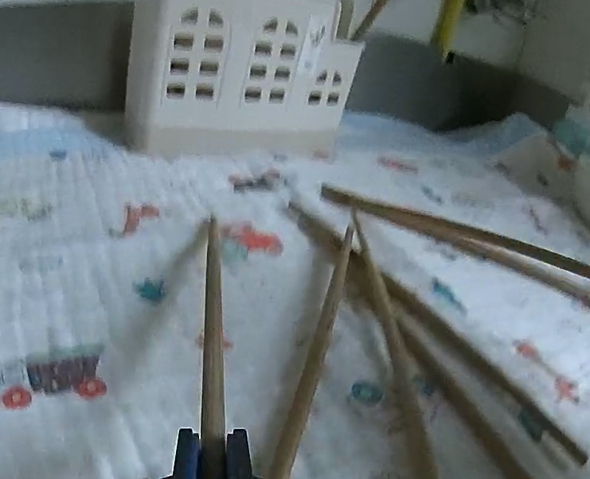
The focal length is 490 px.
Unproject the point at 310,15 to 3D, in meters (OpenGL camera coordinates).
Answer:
(0.018, 0.175, -0.357)

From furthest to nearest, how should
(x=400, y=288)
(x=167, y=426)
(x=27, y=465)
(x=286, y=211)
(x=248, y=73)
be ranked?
(x=248, y=73), (x=286, y=211), (x=400, y=288), (x=167, y=426), (x=27, y=465)

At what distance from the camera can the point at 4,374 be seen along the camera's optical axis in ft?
0.535

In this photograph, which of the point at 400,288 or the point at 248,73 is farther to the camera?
the point at 248,73

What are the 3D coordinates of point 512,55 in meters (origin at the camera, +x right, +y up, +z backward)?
(0.347, 0.297, -0.684)

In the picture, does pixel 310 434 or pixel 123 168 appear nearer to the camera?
pixel 310 434

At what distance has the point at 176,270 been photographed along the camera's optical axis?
247 mm

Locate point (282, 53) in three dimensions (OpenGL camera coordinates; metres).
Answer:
(-0.006, 0.145, -0.365)

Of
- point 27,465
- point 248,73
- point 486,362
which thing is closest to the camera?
point 27,465

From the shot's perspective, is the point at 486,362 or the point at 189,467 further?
the point at 486,362

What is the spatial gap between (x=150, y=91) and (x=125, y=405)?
24.5 cm

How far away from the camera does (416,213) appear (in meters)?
0.365

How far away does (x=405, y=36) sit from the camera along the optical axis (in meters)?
0.571

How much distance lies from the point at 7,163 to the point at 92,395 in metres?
0.227

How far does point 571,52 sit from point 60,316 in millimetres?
752

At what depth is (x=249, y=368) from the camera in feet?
0.659

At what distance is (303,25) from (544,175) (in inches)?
15.40

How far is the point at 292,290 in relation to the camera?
255 mm

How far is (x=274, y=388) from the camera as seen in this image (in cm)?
19.5

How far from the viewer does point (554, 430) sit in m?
0.207

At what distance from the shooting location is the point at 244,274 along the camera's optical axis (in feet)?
0.846

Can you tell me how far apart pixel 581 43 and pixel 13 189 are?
2.445 feet

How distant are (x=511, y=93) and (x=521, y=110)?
30mm
